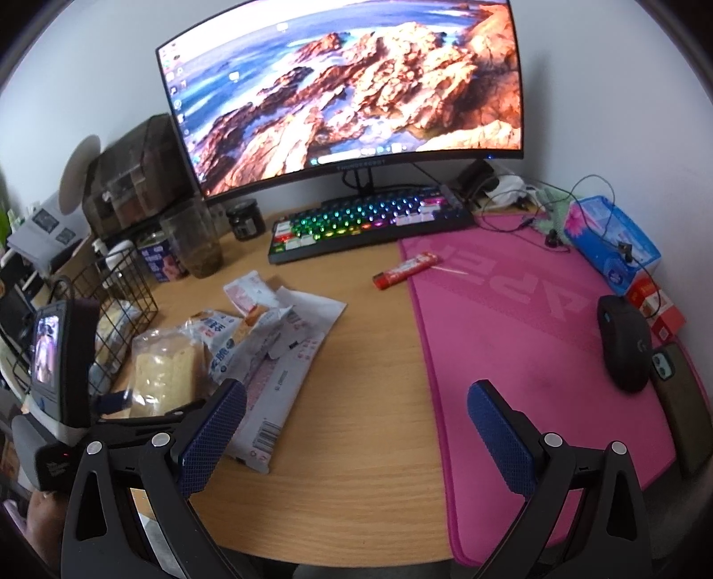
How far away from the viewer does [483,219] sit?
1.288 ft

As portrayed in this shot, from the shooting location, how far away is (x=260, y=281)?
321mm

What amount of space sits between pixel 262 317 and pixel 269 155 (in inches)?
10.82

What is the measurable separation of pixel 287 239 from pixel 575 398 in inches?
16.15

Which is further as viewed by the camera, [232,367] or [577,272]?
[577,272]

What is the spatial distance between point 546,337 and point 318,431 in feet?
0.726

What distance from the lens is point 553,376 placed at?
0.604 feet

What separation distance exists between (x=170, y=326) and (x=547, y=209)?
0.626 metres

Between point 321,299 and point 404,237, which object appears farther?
point 404,237

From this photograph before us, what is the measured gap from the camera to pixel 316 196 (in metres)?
0.564

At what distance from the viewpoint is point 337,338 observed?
269mm

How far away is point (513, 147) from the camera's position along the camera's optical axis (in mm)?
341

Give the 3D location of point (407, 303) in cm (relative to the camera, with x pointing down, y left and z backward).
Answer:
(0.4, -5.6, -28.9)

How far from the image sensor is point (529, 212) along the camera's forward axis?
0.394 m

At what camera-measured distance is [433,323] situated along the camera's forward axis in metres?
0.258

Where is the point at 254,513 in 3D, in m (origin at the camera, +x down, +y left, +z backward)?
(0.158, 0.074, -0.148)

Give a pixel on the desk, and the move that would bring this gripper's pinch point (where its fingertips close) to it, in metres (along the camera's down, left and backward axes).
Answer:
(356, 490), offset (0.096, 0.000, -0.029)

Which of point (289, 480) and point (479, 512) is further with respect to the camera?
point (289, 480)
